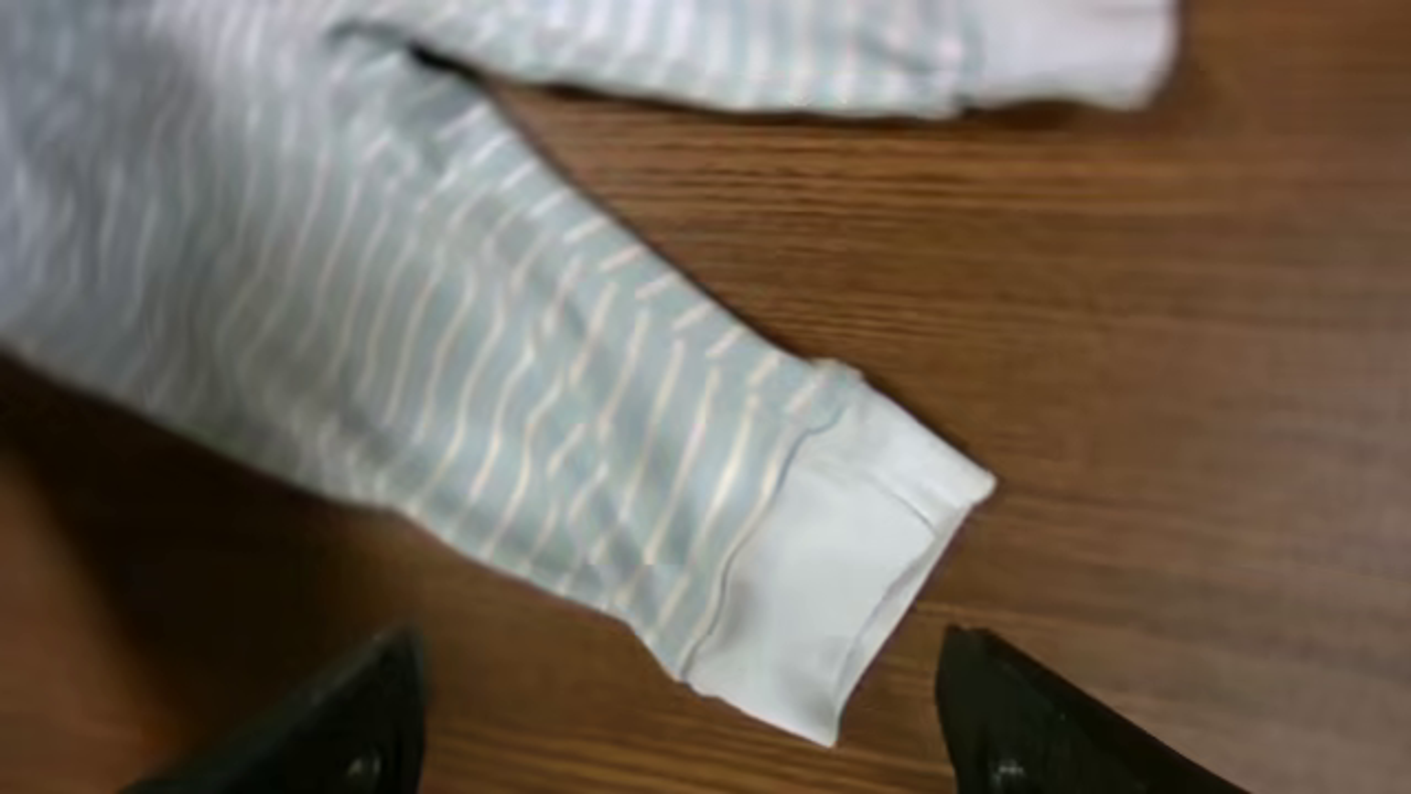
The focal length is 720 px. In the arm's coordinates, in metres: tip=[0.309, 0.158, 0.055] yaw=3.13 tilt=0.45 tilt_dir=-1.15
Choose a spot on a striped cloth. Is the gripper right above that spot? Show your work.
Striped cloth: pixel (311, 267)
Spot straight below the gripper: (757, 544)
Error right in the picture ≈ -0.116 m
Error up in the picture ≈ 0.064 m
Picture right, in the arm's axes = (cos(yaw), sin(yaw)) = (cos(3.13), sin(3.13)) = (-1.000, 0.012)
Picture up, in the arm's axes = (-sin(yaw), cos(yaw)) = (-0.012, -1.000)
Move = error right × picture right + error up × picture up = -0.116 × (-1.000, 0.012) + 0.064 × (-0.012, -1.000) = (0.115, -0.065) m
New position = tip + move = (0.309, 0.158) + (0.115, -0.065) = (0.424, 0.093) m
Distance to move = √(0.115² + (-0.065)²) = 0.132 m
Lined up (within 0.02 m)? 0.132 ≥ 0.02, so no
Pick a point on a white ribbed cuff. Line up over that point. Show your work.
White ribbed cuff: pixel (878, 495)
Spot straight below the gripper: (757, 544)
Error right in the picture ≈ 0.026 m
Error up in the picture ≈ 0.012 m
Picture right, in the arm's axes = (cos(yaw), sin(yaw)) = (cos(3.13), sin(3.13)) = (-1.000, 0.012)
Picture up, in the arm's axes = (-sin(yaw), cos(yaw)) = (-0.012, -1.000)
Move = error right × picture right + error up × picture up = 0.026 × (-1.000, 0.012) + 0.012 × (-0.012, -1.000) = (-0.026, -0.012) m
New position = tip + move = (0.309, 0.158) + (-0.026, -0.012) = (0.283, 0.146) m
Distance to move = √((-0.026)² + (-0.012)²) = 0.029 m
Lined up before the move (within 0.02 m)? 0.029 ≥ 0.02, so no
